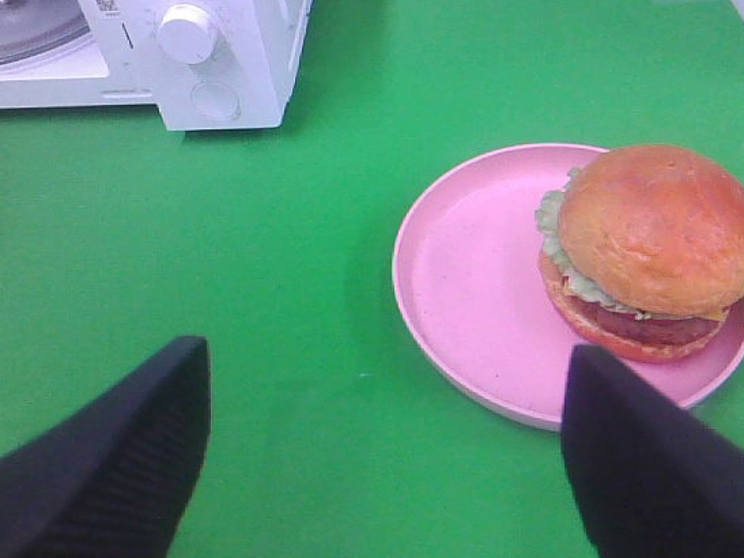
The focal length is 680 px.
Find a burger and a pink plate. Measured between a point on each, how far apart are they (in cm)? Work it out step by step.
Burger: pixel (650, 249), depth ≈ 33.5 cm
Pink plate: pixel (480, 283), depth ≈ 43.1 cm
Gap across the image ≈ 7.6 cm
Depth gap = 43.1 - 33.5 = 9.6 cm
Total distance = √(gap across the image² + depth gap²) = √(7.6² + 9.6²) = 12.2 cm
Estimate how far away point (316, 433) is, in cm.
37.4
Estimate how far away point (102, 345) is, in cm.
42.2
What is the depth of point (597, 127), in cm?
53.0
